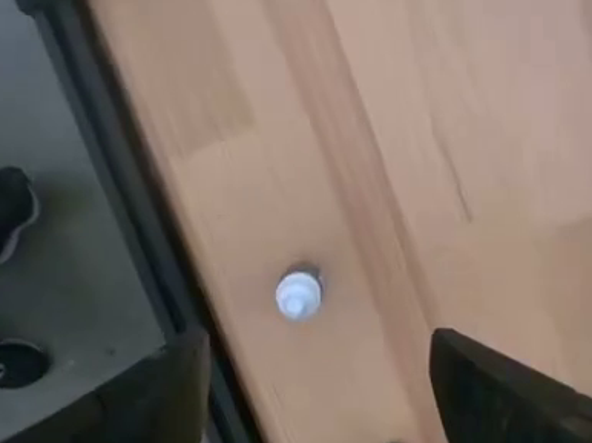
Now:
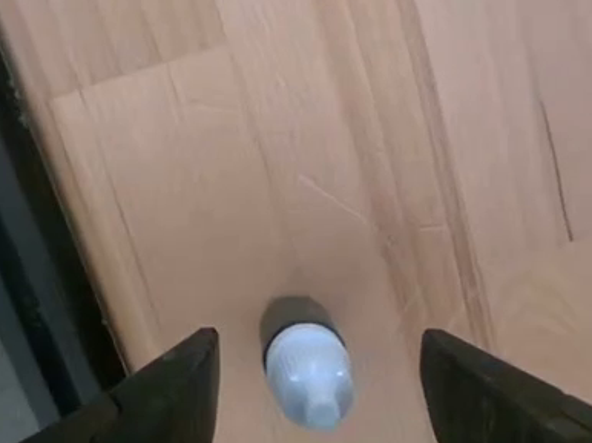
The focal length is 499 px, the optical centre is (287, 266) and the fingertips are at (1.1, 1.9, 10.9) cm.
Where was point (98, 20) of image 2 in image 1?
[189, 118]
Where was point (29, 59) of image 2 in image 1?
[154, 137]
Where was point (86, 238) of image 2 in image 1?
[190, 244]
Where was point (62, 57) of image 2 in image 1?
[171, 136]
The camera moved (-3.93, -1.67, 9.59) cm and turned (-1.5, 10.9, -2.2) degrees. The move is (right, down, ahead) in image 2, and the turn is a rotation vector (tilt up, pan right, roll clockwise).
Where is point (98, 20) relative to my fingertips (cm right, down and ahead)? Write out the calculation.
In image 1: (189, 118)
Lens distortion: small
Without the rotation = (189, 118) rotated by (1.5, -10.9, 2.2) degrees = (91, 89)
Parallax in y = 89 - 20 = 69 px
Pixels from centre = 89 - 266 = -177 px
Depth = (focal length * move down - pixels from centre * move ahead) / parallax = (499 * (-1.67) - (-177) * 9.59) / 69 = (-833.33 - (-1697.43)) / 69 = 864.1 / 69 = 12.5 cm
Right of the camera = (x - centre x) * depth / focal length = (98 - 287) * 12.5 / 499 = -4.7 cm
Down from the camera = (y - centre y) * depth / focal length = (20 - 266) * 12.5 / 499 = -6.2 cm
From the fingertips = (right, down, depth) - fingertips = (-4.7, -6.2, 12.5) - (1.1, 1.9, 10.9) = (-5.8, -8.1, 1.6) cm
Between the fingers? no
